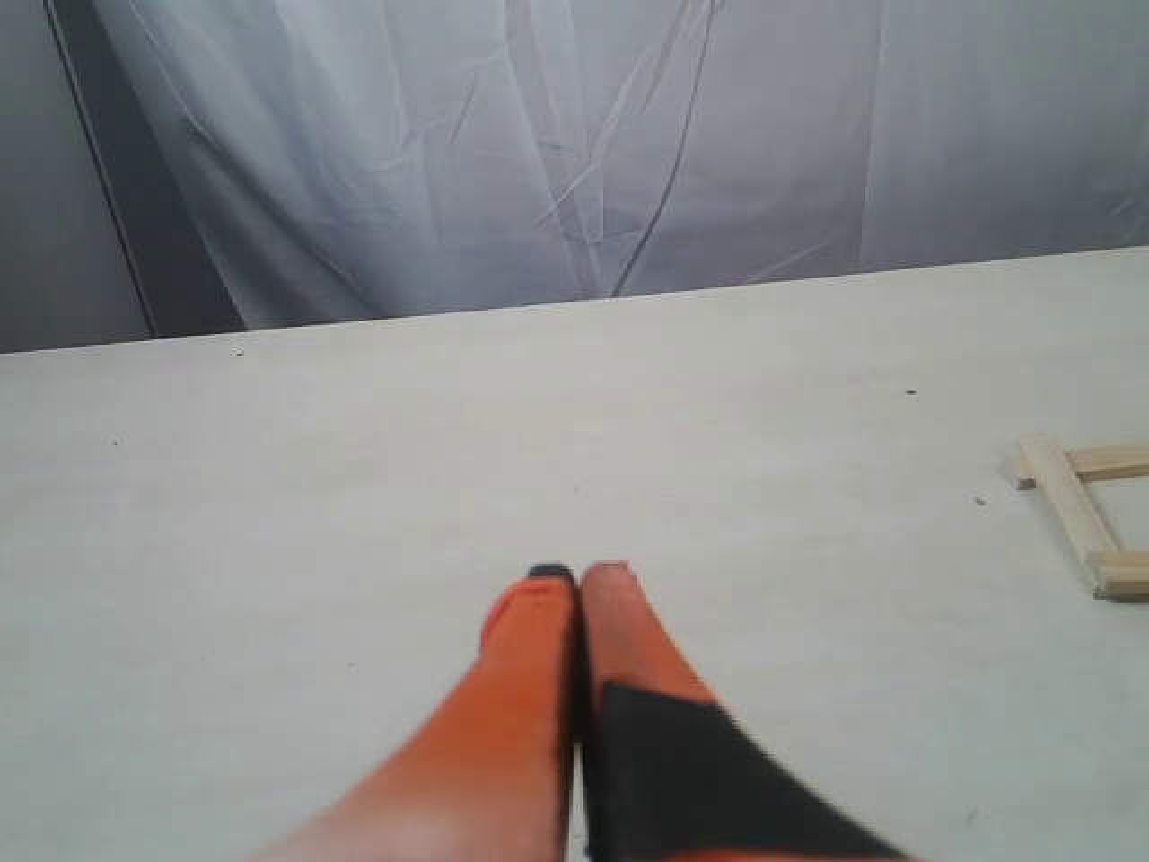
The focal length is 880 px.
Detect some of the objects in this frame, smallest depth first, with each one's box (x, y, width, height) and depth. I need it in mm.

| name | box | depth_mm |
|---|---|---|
| wooden frame | [1014, 435, 135, 163] | 448 |
| gray plastic sheet | [97, 0, 1052, 327] | 821 |

